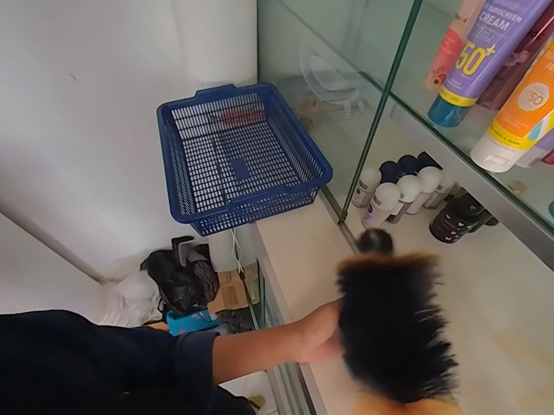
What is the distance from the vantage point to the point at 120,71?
2.184 ft

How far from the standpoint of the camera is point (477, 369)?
14.25 inches

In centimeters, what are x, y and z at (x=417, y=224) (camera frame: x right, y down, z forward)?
(28.1, 3.4, 53.0)

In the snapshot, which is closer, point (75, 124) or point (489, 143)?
point (489, 143)

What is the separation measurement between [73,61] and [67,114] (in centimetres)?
31.4

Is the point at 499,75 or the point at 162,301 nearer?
the point at 499,75

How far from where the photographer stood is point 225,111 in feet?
2.149

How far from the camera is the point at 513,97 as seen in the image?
20.8 centimetres

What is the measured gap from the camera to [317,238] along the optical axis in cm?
49.5

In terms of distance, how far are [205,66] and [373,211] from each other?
0.663m

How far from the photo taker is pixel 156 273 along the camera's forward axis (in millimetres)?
1251

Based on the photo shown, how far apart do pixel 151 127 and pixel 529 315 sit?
3.836ft

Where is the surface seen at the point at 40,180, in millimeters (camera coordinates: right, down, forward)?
(-889, -100, 998)

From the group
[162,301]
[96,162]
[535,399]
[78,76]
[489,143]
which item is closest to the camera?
[489,143]

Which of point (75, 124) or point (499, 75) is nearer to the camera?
point (499, 75)

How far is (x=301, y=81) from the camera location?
2.447 ft

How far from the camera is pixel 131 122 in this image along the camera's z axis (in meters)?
0.959

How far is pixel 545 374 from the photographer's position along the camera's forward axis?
0.357 meters

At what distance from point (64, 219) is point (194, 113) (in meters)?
0.919

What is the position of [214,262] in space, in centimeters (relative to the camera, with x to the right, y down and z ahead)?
(-30.9, 27.7, 132.2)

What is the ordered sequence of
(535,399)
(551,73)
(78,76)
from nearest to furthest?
1. (551,73)
2. (535,399)
3. (78,76)

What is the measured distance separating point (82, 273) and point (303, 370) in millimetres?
1282

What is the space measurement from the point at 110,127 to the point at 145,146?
7.43 inches
